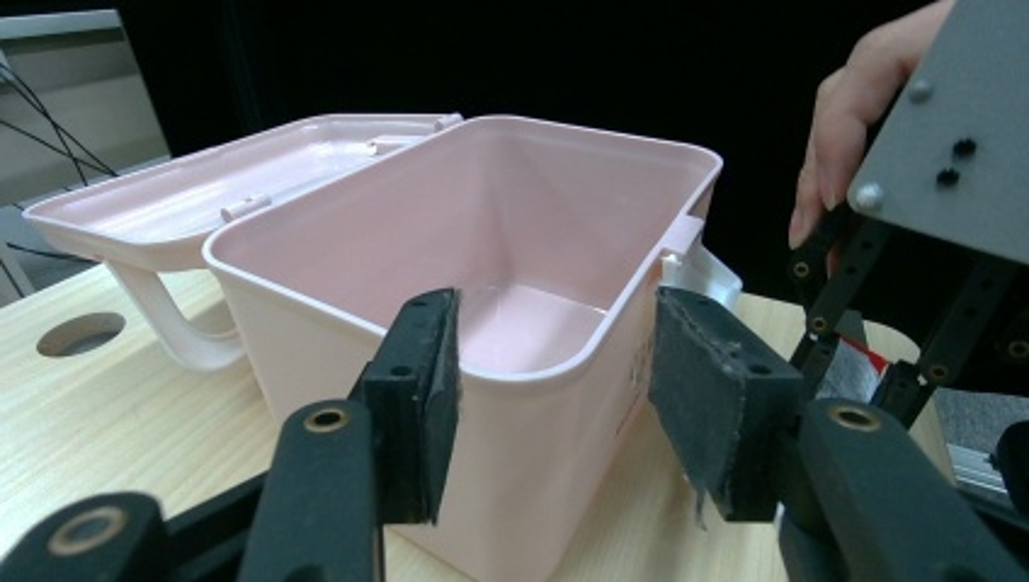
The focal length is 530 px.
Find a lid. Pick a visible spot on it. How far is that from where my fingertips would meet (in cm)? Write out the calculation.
Where the fingertips would meet: at (559, 326), depth ≈ 11.4 cm
Lid: at (137, 219), depth ≈ 29.3 cm
Forward = object depth - fingertip depth = 29.3 - 11.4 = 17.9 cm
Right of the fingertips ≈ -22.1 cm
Down from the fingertips ≈ -4.8 cm
Straight-line distance = √(forward² + right² + down²) = √(17.9² + (-22.1)² + (-4.8)²) = 28.8 cm
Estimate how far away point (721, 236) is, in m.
1.055
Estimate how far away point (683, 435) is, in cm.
8.6
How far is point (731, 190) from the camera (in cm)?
100.1
